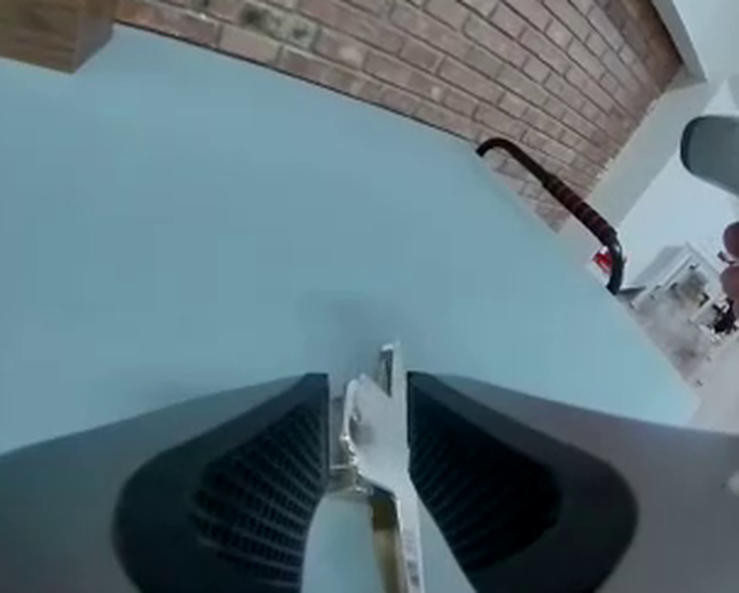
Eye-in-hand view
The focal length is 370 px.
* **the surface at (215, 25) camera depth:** 49.2cm
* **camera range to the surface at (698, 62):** 83.4cm
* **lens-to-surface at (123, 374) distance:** 18.4cm
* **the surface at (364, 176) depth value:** 47.6cm
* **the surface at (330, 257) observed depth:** 33.2cm
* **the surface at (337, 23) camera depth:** 56.1cm
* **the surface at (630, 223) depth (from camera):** 137.7cm
